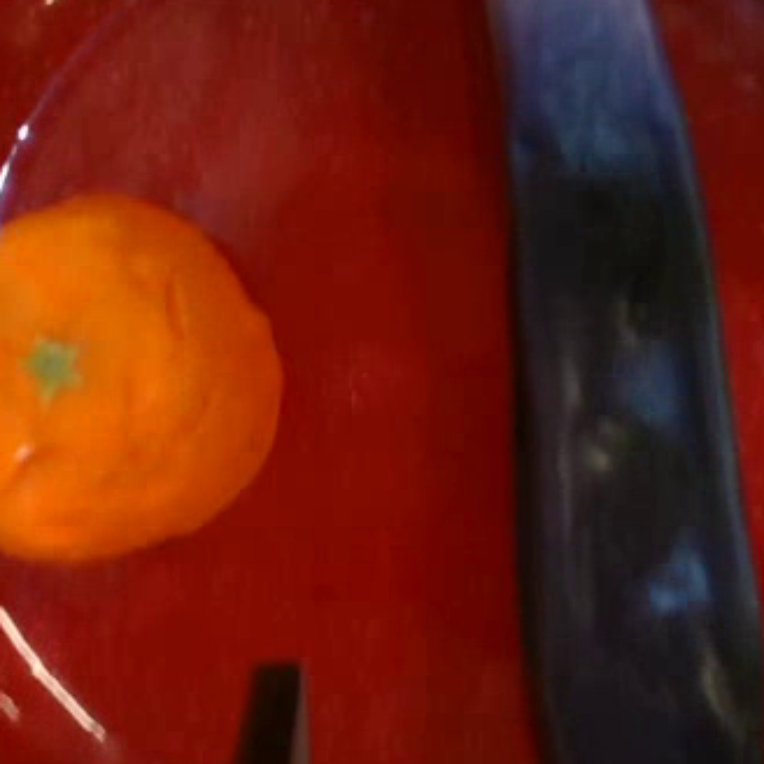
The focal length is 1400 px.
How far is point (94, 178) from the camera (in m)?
0.271
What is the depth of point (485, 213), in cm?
26.7
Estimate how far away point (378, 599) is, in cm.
27.1
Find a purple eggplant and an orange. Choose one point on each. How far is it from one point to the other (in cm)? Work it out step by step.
Purple eggplant: at (623, 476), depth ≈ 23.3 cm
Orange: at (85, 378), depth ≈ 22.3 cm
Offset across the image ≈ 8.9 cm
Depth offset = 23.3 - 22.3 = 1.0 cm
Straight-line distance = √(offset across the image² + depth offset²) = √(8.9² + 1.0²) = 9.0 cm
